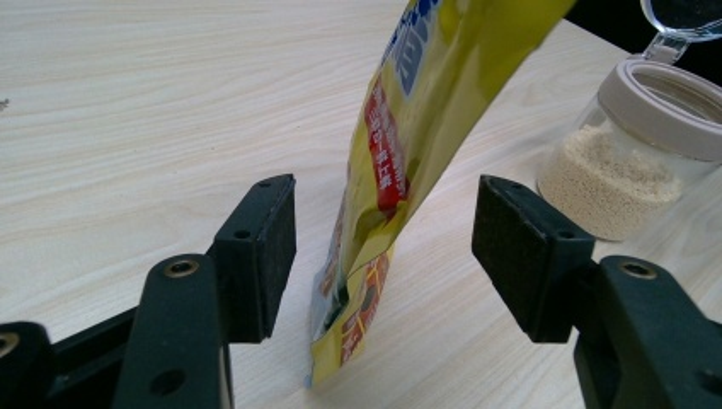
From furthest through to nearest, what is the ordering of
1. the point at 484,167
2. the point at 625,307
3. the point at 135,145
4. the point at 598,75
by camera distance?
the point at 598,75, the point at 484,167, the point at 135,145, the point at 625,307

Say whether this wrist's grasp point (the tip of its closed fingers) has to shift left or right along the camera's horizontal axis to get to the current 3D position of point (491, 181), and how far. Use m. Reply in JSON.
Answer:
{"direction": "right", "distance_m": 0.026}

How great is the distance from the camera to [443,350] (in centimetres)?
18.2

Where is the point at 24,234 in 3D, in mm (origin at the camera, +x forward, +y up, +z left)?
(181, -15, 166)

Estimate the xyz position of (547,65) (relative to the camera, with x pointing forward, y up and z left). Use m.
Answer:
(0.444, 0.168, -0.225)

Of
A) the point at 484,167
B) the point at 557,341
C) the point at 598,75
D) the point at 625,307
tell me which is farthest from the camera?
the point at 598,75

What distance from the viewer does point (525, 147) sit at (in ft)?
1.034

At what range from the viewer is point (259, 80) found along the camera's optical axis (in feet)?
1.008

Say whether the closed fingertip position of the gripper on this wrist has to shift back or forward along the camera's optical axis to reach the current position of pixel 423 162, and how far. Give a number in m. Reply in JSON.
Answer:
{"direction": "back", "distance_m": 0.046}

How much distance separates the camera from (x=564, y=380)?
18.3 centimetres

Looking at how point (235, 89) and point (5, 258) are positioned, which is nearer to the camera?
point (5, 258)

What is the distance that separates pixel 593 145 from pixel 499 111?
133 mm

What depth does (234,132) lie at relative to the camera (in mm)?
259

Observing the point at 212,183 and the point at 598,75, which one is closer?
the point at 212,183

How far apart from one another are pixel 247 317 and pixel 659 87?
0.947 ft

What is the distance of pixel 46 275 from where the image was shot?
170 millimetres

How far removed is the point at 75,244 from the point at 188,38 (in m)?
0.228

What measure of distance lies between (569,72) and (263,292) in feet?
1.598

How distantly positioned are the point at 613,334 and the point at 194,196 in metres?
0.210

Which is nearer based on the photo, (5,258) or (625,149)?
(5,258)

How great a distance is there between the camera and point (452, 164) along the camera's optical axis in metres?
0.281

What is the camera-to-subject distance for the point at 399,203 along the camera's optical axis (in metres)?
0.073

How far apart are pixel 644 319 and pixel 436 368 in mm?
131

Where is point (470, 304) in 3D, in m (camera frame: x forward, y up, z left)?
(0.202, -0.054, -0.060)

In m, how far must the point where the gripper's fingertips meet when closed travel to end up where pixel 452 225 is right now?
0.136

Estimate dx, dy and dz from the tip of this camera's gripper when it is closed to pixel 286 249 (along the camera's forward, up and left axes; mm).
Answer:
(-14, -10, 29)

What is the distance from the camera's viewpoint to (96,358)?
2.57 inches
